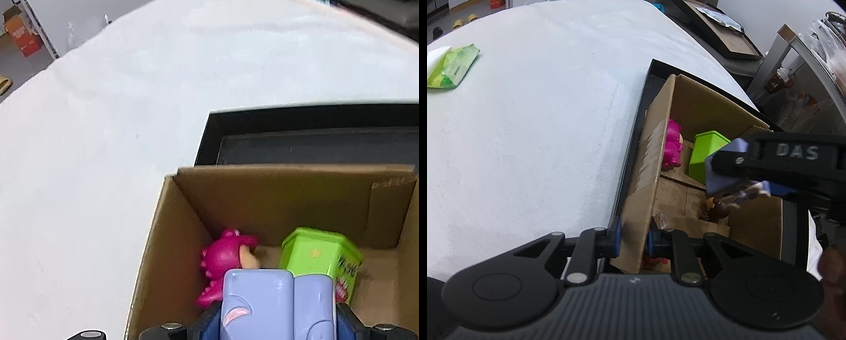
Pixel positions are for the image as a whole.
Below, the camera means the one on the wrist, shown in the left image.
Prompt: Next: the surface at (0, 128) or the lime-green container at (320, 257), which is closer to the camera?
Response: The lime-green container at (320, 257)

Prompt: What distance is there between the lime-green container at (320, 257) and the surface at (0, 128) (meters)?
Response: 0.561 meters

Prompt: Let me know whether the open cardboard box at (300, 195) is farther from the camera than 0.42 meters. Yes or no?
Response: No

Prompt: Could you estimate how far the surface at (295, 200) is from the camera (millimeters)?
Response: 217 millimeters

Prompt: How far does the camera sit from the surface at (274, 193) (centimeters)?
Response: 21.6 centimeters

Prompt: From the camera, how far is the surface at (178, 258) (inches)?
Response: 8.8 inches

